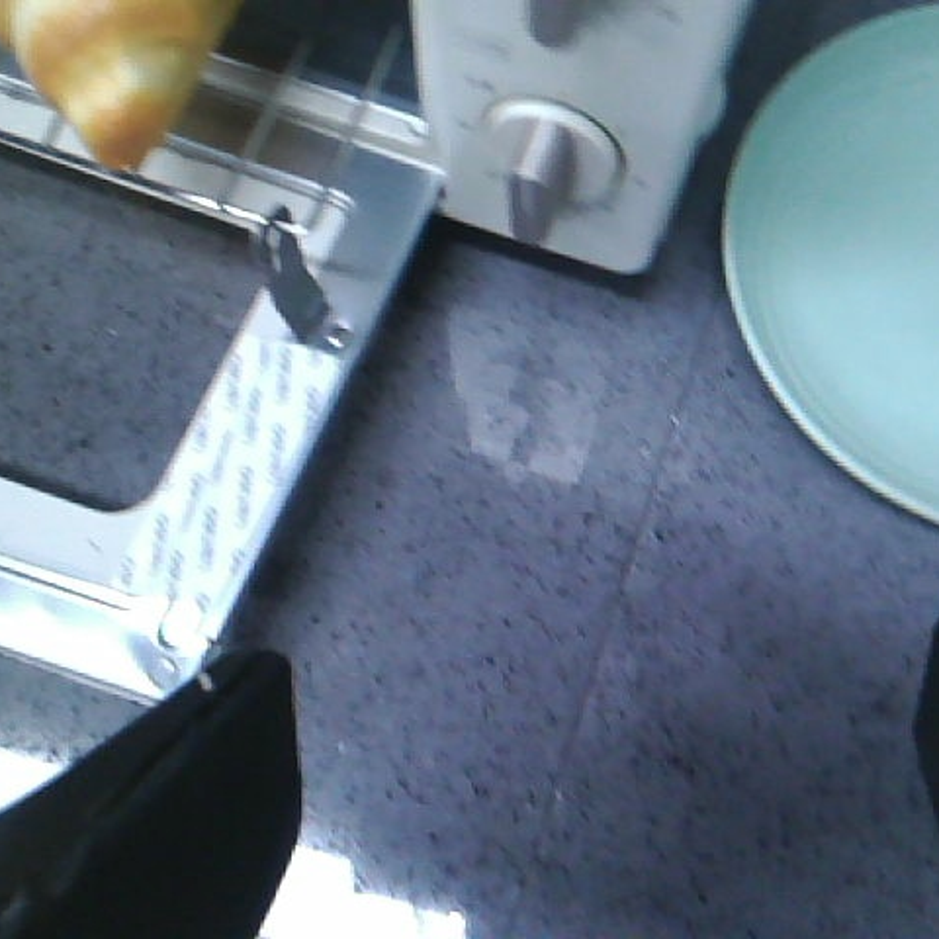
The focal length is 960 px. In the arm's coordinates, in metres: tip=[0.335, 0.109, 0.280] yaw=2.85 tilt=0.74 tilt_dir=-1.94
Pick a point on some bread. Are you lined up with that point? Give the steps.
Bread: pixel (116, 63)
Spot straight below the gripper: (567, 779)
Offset right in the image ~ -0.102 m
Offset up in the image ~ 0.146 m
Image right, in the arm's axes = (cos(yaw), sin(yaw)) = (cos(2.85), sin(2.85)) = (-0.958, 0.287)
Image up, in the arm's axes = (-sin(yaw), cos(yaw)) = (-0.287, -0.958)
Move = offset right * image right + offset up * image up = -0.102 * (-0.958, 0.287) + 0.146 * (-0.287, -0.958) = (0.056, -0.169) m
Goal = tip + move = (0.335, 0.109) + (0.056, -0.169) = (0.391, -0.060) m
Length of the move = sqrt(0.056**2 + (-0.169)**2) = 0.178 m
Lined up (within 0.02 m)? 0.178 >= 0.02, so no
